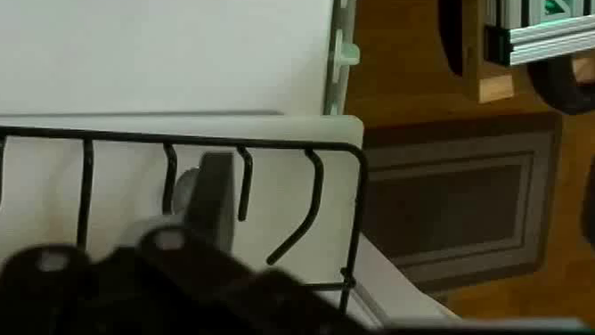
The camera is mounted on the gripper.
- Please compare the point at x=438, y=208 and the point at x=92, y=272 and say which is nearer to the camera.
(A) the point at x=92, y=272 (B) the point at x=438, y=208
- A
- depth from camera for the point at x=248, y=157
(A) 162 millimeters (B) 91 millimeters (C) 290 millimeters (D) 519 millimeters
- D
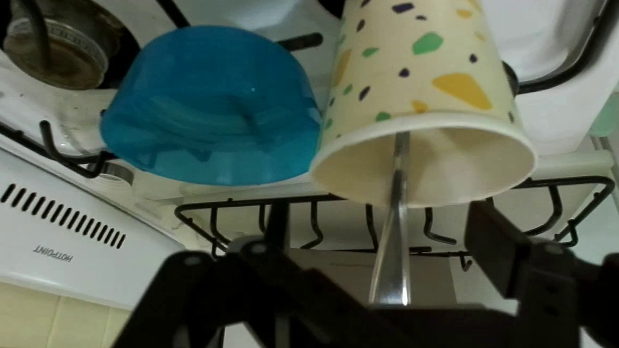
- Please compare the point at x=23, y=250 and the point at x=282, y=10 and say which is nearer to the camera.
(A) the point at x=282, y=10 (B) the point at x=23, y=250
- A
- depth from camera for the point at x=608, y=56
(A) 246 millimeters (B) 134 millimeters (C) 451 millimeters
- A
